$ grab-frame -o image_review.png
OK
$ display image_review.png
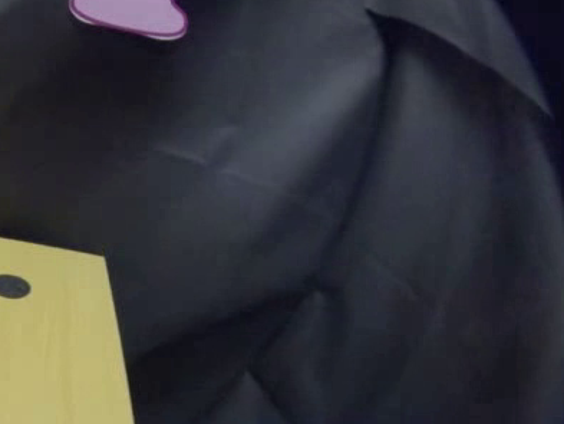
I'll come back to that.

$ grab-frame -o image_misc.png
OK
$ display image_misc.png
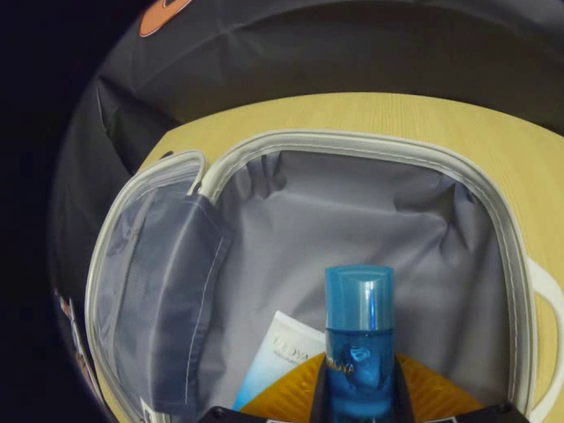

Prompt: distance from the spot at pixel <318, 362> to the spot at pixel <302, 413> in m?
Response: I'd say 0.050 meters.

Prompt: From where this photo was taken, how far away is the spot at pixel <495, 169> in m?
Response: I'd estimate 0.243 meters.

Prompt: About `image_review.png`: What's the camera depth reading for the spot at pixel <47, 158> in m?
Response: That's 0.628 meters.

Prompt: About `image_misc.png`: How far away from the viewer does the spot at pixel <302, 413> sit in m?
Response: Roughly 0.071 meters from the viewpoint.

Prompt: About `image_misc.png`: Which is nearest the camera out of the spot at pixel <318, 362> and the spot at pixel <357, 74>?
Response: The spot at pixel <318, 362> is closest.

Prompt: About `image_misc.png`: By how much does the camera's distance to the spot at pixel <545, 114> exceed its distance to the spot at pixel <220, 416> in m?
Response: Just about 0.250 meters.

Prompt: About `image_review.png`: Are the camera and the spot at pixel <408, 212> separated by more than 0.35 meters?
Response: yes

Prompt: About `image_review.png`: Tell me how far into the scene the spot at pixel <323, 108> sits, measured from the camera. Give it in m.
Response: About 0.781 meters.

